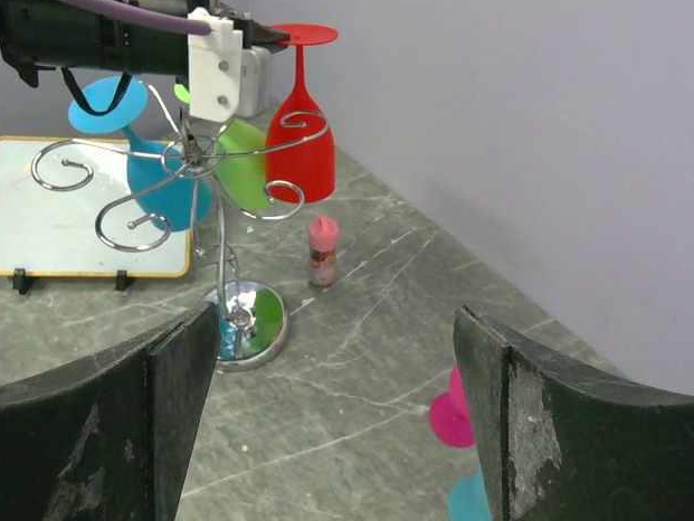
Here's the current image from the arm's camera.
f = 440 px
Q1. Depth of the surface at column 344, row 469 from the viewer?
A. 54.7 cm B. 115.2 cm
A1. A

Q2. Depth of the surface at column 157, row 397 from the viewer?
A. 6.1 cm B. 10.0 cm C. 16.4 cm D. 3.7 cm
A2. B

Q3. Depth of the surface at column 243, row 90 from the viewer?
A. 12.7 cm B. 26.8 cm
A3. B

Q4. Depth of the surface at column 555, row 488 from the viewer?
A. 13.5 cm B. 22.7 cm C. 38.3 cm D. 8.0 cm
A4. D

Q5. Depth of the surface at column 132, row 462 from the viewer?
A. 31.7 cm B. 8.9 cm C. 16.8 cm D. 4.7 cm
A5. B

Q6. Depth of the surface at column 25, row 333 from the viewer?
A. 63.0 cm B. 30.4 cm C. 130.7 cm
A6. A

